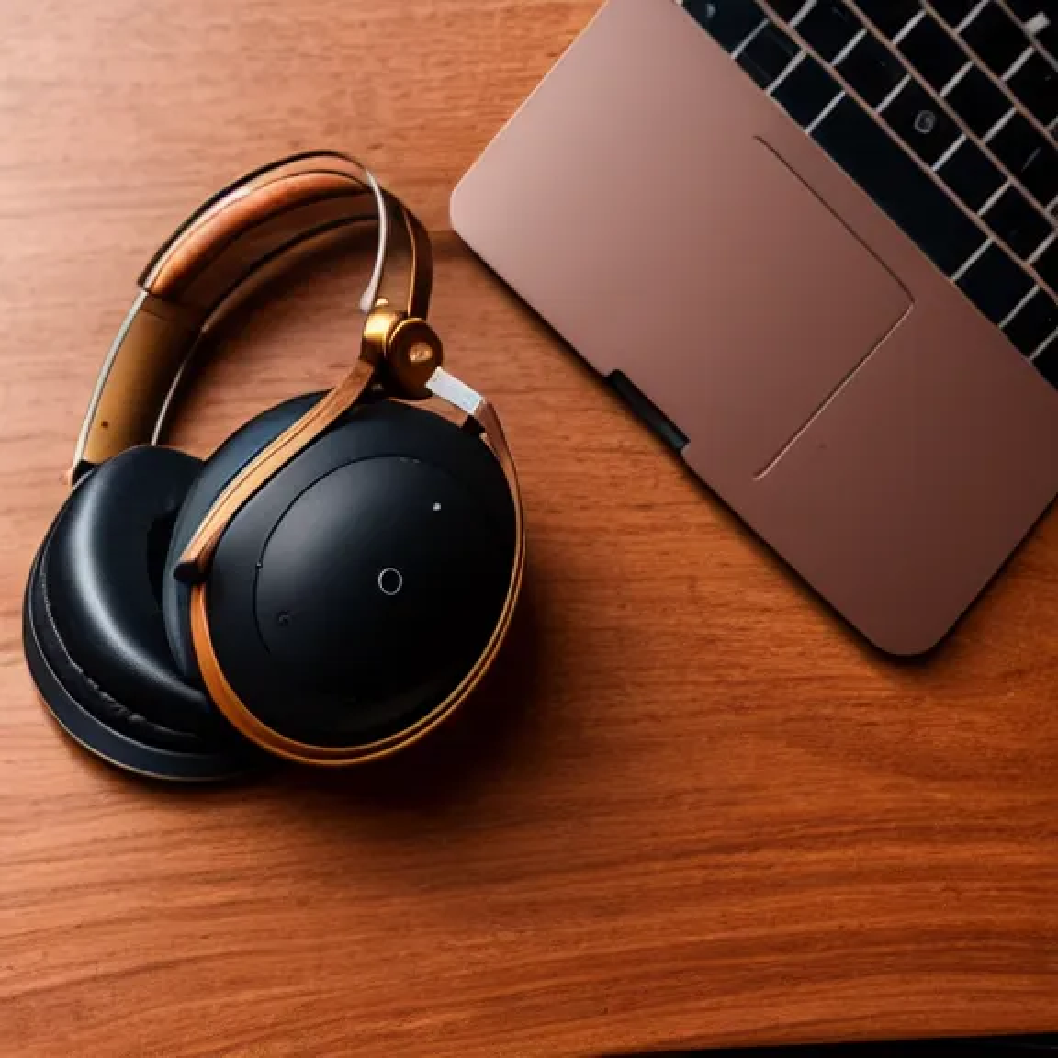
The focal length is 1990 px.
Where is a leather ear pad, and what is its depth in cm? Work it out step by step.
Location: (118, 597)
Edge pixels: (111, 461), (129, 726)
Size in pixels = √((129 − 111)² + (726 − 461)²) = 266 px
Real size ≈ 8.3 cm
Distance = focal length × real size ÷ size in pixels = 1990 × 8.3 ÷ 266 = 62.1 cm
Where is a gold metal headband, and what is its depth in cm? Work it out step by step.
Location: (232, 272)
Edge pixels: (70, 474), (375, 180)
Size in pixels = √((375 − 70)² + (474 − 180)²) = 424 px
Real size ≈ 13.6 cm
Distance = focal length × real size ÷ size in pixels = 1990 × 13.6 ÷ 424 = 63.8 cm
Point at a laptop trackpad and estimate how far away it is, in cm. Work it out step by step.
Location: (768, 313)
Edge pixels: (731, 467), (798, 177)
Size in pixels = √((798 − 731)² + (467 − 177)²) = 298 px
Real size ≈ 9.9 cm
Distance = focal length × real size ÷ size in pixels = 1990 × 9.9 ÷ 298 = 66.1 cm
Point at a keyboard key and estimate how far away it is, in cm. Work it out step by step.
Location: (899, 184)
Edge pixels: (829, 114), (967, 258)
Size in pixels = √((967 − 829)² + (258 − 114)²) = 199 px
Real size ≈ 6.5 cm
Distance = focal length × real size ÷ size in pixels = 1990 × 6.5 ÷ 199 = 65.0 cm
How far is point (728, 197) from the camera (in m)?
0.655
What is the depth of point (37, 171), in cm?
65.8
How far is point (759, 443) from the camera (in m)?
0.665
